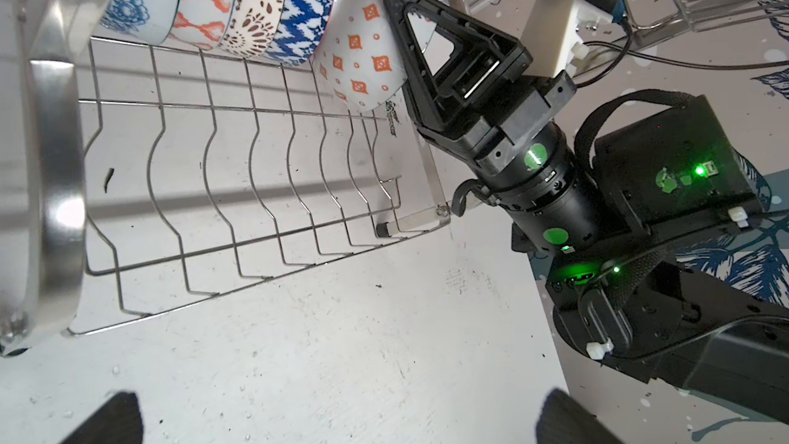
Question: If the camera rolled a half turn around its lens axis, which side of the image would the rack at 47,148 be on, right or left?
Answer: Right

Question: If an object sitting exactly at the photo's centre swapped places with the rack at 47,148, which way would the rack at 47,148 move, left or right?
Answer: Right

